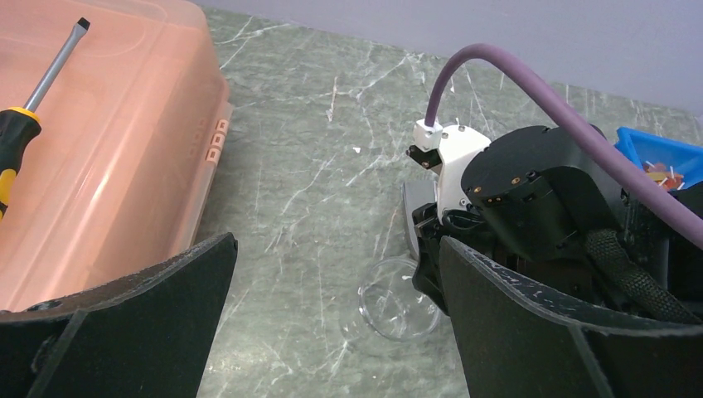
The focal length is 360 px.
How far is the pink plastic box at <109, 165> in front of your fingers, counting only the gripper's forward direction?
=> The pink plastic box at <109, 165> is 8.9 cm ahead.
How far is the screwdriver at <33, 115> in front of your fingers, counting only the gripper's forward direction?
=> The screwdriver at <33, 115> is 10.1 cm ahead.
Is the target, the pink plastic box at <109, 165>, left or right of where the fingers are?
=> The answer is left.
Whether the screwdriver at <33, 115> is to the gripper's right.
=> No
